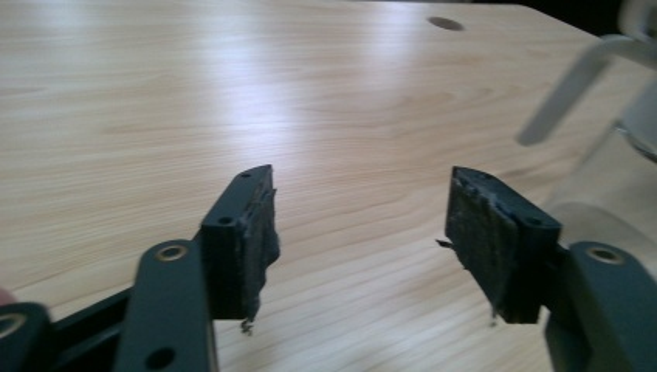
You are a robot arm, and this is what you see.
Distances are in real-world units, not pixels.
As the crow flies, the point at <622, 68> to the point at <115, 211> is 53 centimeters.
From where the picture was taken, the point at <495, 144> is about 23 centimeters away.
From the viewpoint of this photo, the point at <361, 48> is 33 centimeters away.
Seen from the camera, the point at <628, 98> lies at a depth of 33 centimeters.
